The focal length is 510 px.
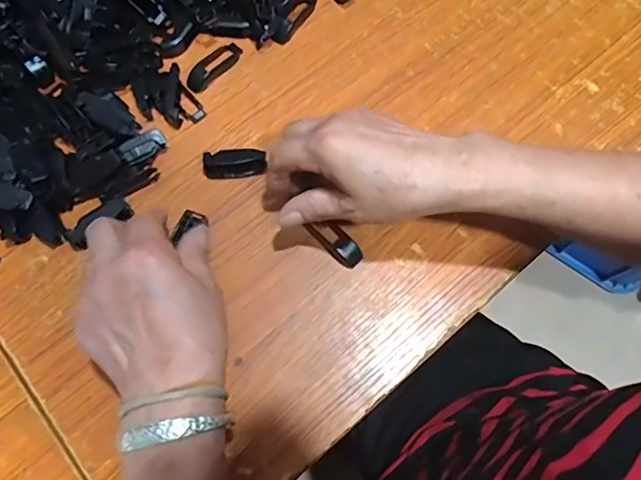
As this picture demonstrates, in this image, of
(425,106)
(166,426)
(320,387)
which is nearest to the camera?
(166,426)

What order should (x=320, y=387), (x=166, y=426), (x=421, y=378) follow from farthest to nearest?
(x=421, y=378) > (x=320, y=387) > (x=166, y=426)

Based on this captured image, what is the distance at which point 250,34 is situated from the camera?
0.445m

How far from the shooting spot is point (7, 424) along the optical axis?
1.140 ft

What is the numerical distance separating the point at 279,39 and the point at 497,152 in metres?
0.237

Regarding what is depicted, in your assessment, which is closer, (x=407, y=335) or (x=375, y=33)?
(x=407, y=335)

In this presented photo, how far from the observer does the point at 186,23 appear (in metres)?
0.444

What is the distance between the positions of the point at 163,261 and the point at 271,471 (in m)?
0.158

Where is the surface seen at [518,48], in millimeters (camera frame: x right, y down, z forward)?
(174, -169, 447)

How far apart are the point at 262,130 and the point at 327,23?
12.3cm

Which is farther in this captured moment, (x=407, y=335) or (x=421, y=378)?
(x=421, y=378)

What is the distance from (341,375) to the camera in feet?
1.173

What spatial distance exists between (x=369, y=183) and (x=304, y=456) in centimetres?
18.7

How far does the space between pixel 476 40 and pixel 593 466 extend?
0.356m

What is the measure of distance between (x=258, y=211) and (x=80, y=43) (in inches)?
8.12

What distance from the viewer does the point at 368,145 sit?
0.307 meters

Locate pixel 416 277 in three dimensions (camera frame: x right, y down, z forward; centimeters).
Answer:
(7.2, 2.8, 37.9)

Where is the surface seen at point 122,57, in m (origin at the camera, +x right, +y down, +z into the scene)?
(-0.165, -0.152, 0.421)

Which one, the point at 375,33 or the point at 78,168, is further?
the point at 375,33

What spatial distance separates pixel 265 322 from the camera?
37.3 centimetres

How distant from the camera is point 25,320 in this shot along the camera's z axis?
368 millimetres

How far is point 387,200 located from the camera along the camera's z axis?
31.2 centimetres

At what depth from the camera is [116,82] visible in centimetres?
42.0
